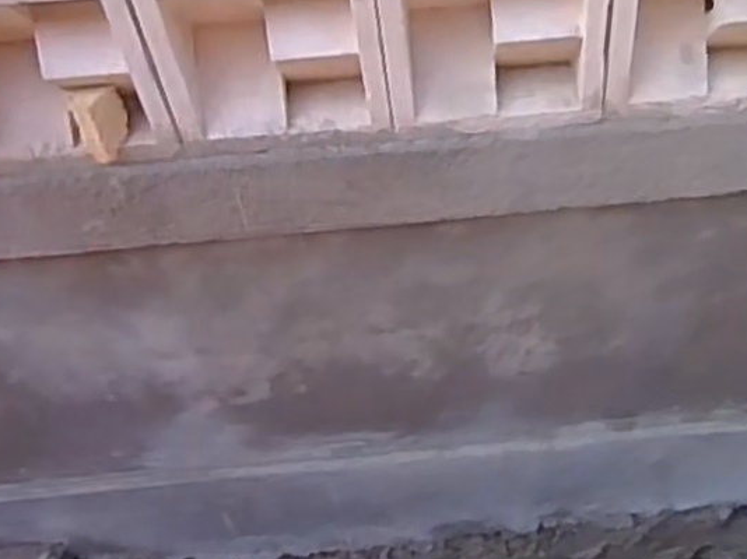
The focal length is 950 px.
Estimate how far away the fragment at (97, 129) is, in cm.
88.7
